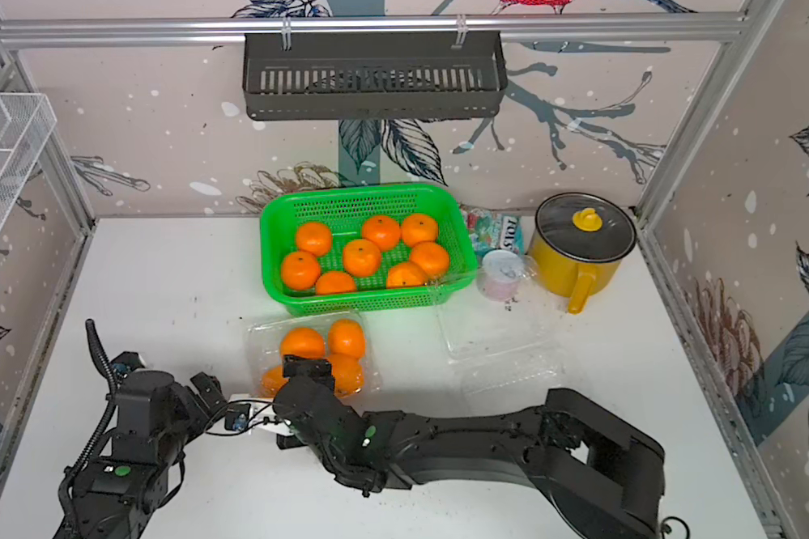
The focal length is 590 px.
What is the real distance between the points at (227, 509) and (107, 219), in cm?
67.2
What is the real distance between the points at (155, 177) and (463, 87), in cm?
64.0
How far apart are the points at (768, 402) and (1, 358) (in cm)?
124.4
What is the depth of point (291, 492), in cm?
87.6
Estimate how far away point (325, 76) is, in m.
1.077
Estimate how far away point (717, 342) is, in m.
1.047
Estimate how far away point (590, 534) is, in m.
0.502
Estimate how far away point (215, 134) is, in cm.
112.9
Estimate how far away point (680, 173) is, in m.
1.152
